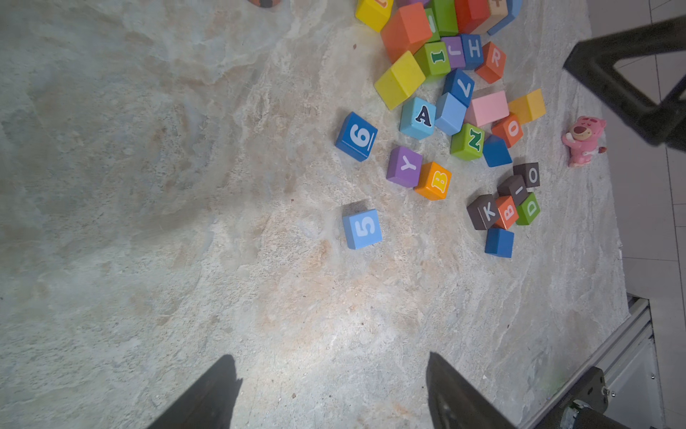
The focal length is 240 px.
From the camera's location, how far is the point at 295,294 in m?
0.21

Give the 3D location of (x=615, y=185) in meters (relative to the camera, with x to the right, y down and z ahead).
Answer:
(0.523, -0.070, 0.445)

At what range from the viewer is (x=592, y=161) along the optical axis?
40.5 centimetres

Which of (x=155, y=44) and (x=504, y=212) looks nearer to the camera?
(x=155, y=44)

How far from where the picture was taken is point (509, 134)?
0.29 m

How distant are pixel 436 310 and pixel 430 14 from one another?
0.29 m

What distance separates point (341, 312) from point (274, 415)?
9.5 cm

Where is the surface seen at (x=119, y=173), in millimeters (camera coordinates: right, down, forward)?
(-144, -33, 161)

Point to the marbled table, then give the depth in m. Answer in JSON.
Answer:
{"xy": [148, 185], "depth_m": 0.167}

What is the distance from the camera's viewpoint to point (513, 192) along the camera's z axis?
29.9 cm

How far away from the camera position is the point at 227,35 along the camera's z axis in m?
0.18

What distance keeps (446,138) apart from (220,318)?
28.3cm

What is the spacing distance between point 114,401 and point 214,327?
71 mm

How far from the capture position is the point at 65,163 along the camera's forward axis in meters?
0.15

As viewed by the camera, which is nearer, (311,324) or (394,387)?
(311,324)

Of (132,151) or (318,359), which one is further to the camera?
(318,359)

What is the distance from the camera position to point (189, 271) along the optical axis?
17.7cm

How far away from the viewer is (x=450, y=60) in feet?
0.82
